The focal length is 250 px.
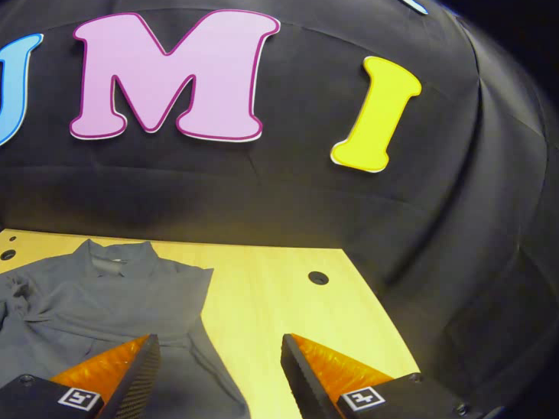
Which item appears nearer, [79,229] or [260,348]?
[260,348]

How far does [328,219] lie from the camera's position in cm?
62.8

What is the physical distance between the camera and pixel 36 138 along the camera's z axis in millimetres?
286

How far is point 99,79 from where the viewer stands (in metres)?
0.273

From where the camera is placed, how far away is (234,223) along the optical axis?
1.906ft

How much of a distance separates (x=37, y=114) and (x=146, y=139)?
249mm

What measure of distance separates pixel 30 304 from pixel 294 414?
0.500m

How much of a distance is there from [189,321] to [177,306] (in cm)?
4.9

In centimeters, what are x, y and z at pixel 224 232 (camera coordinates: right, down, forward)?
(-13.6, 6.4, 59.7)

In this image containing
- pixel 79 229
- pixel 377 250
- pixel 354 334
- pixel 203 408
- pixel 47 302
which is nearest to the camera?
pixel 203 408

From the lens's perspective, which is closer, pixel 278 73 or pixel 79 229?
pixel 278 73

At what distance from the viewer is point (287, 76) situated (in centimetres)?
37.0

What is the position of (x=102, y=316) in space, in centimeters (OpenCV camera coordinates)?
(-29.3, 20.7, 29.9)

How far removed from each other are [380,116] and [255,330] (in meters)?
0.532

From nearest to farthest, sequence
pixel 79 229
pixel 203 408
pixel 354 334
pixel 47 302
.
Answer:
1. pixel 203 408
2. pixel 47 302
3. pixel 354 334
4. pixel 79 229

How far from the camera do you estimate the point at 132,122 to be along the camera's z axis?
1.148ft

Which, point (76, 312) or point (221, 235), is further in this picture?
point (221, 235)

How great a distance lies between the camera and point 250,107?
1.284 ft

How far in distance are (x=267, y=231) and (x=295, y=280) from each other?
158 mm

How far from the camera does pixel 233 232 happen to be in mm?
605

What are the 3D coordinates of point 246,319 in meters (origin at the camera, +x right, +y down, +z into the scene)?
(-0.053, 0.229, 0.409)

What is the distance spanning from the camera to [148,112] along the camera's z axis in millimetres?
345

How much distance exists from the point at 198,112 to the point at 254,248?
1.371 feet
